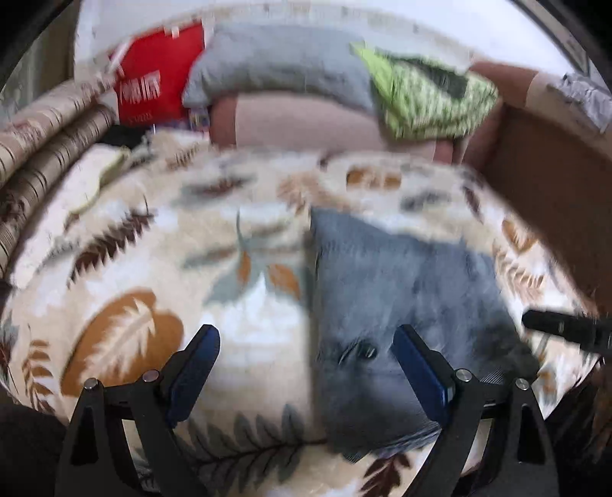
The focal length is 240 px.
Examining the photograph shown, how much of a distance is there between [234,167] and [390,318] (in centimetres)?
43.1

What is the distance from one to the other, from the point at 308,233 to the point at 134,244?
0.237 metres

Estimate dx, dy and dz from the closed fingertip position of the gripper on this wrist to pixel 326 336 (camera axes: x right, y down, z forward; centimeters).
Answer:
(1.5, 1.6, 2.6)

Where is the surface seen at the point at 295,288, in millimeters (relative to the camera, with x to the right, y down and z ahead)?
(-10, 25, 230)

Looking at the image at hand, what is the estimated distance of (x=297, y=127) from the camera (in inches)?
22.72

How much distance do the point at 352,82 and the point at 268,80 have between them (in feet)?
0.764

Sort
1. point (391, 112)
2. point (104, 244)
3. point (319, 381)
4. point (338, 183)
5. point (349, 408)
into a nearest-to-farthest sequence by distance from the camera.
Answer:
point (349, 408), point (319, 381), point (104, 244), point (338, 183), point (391, 112)

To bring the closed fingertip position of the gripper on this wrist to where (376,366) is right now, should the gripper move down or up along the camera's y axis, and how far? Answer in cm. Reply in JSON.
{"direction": "down", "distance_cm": 3.1}

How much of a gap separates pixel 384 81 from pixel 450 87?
0.696ft

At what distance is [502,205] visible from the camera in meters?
0.469

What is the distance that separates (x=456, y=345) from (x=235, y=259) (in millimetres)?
229

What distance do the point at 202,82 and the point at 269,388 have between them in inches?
28.96

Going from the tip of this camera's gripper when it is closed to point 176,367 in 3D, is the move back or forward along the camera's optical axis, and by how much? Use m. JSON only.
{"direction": "back", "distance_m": 0.060}

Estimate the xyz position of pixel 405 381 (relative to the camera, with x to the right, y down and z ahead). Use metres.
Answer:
(0.065, 0.076, 0.127)

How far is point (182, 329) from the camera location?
0.178 metres

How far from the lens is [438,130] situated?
1.750ft

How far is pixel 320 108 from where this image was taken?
0.554 meters

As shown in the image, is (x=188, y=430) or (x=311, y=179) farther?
(x=311, y=179)

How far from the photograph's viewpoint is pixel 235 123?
56.5 cm

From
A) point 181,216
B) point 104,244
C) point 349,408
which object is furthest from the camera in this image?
point 181,216

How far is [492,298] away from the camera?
0.190 m

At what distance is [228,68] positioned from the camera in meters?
0.458

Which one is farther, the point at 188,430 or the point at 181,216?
the point at 181,216

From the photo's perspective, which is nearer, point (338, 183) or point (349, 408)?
point (349, 408)

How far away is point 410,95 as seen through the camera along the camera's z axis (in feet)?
1.531

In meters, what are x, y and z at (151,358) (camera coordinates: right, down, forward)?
(-0.127, 0.079, 0.153)

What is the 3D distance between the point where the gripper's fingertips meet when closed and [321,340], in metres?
0.040
